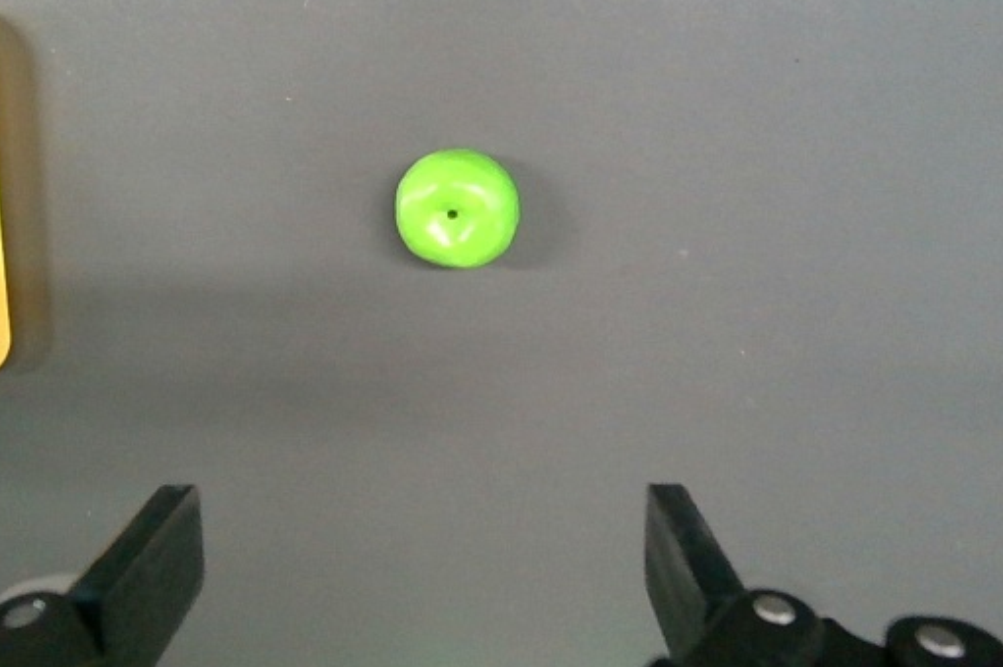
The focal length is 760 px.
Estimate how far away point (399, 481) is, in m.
0.58
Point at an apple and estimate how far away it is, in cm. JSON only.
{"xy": [456, 197], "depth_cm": 46.3}
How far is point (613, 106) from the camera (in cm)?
50.9
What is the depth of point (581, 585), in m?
0.60
